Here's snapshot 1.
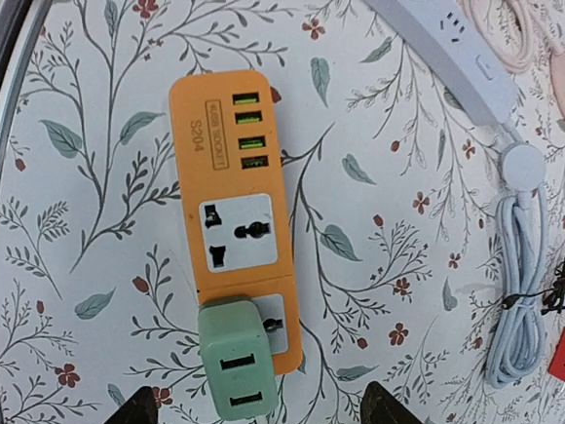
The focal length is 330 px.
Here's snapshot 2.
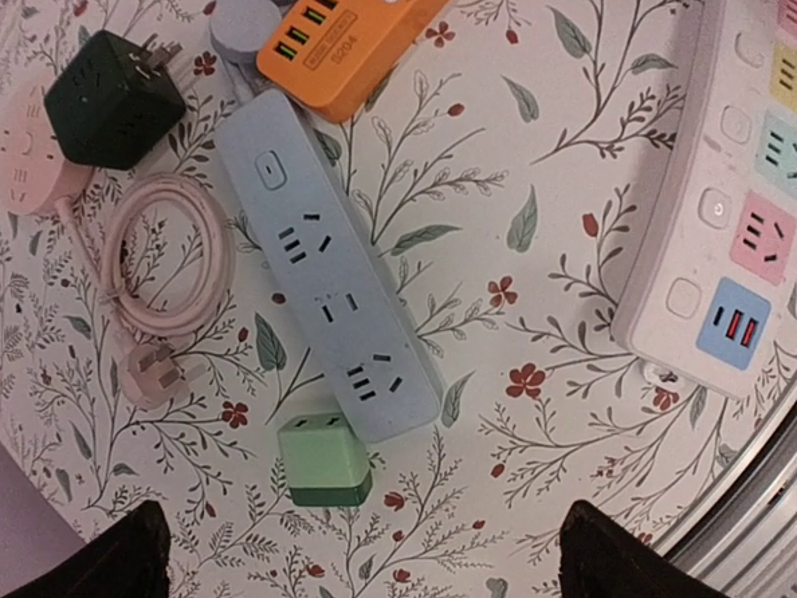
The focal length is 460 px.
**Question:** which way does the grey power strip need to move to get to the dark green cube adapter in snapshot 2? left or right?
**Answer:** left

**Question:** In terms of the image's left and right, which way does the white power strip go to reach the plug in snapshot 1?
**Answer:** left

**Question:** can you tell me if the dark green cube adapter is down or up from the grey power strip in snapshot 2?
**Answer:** up

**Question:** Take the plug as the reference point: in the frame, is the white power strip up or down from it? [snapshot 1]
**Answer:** up

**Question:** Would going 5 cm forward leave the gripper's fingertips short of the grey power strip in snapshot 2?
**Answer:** yep

